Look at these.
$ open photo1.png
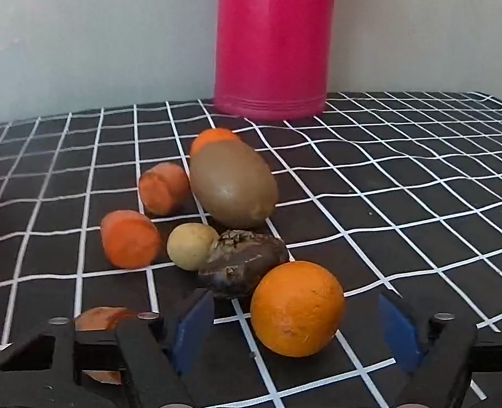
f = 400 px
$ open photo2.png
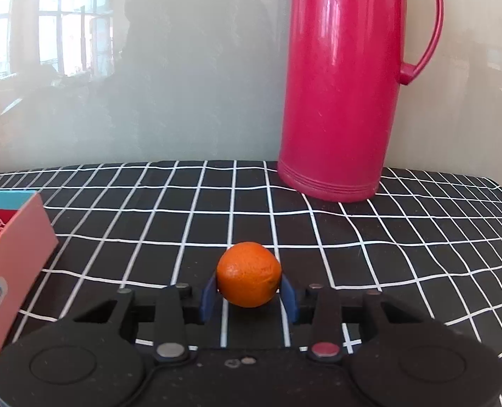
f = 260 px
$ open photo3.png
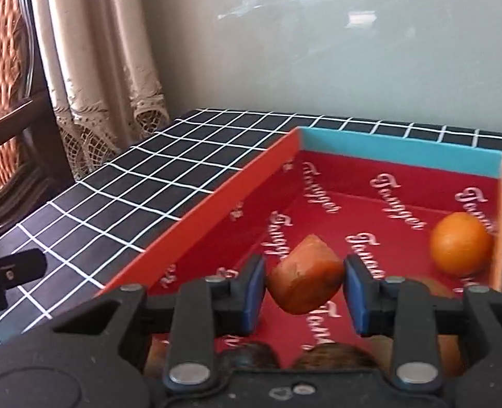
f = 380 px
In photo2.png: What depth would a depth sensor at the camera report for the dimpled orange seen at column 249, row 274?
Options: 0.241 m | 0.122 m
0.122 m
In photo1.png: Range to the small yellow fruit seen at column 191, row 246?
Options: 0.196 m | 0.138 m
0.196 m
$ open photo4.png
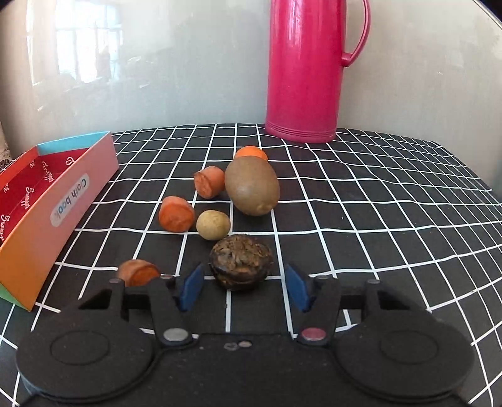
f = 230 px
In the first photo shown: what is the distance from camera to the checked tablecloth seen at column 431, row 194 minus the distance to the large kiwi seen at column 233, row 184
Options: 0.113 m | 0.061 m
0.061 m
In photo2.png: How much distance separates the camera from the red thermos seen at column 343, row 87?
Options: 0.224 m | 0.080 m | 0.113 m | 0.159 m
0.224 m
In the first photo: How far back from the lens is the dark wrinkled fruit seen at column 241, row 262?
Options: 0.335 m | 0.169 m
0.169 m
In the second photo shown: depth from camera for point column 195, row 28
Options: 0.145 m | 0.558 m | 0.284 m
0.284 m
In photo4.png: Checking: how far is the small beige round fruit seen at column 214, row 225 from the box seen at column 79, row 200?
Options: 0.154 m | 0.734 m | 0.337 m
0.154 m
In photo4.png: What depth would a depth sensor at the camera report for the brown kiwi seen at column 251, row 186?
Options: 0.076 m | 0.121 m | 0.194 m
0.194 m
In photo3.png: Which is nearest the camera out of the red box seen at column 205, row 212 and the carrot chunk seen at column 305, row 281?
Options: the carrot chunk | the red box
the carrot chunk
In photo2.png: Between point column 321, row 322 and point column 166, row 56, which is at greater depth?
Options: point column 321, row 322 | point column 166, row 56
point column 166, row 56
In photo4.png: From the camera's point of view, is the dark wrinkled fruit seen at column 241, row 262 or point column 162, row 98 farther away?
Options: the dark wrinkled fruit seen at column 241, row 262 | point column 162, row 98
point column 162, row 98
